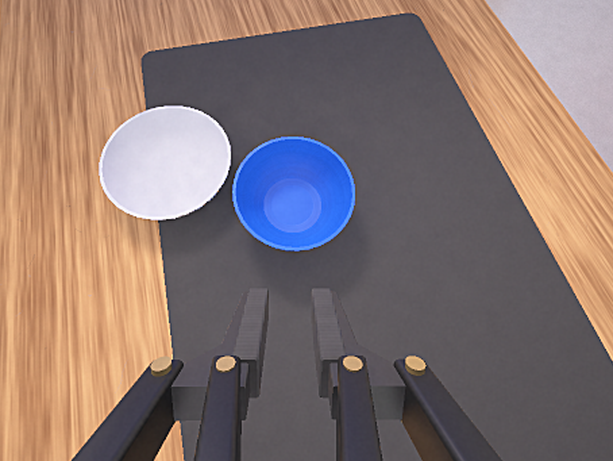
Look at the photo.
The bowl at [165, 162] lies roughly 11.5 inches from the fingertips.
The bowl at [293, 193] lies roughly 9.3 inches from the fingertips.
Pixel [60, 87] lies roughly 17.4 inches from the fingertips.
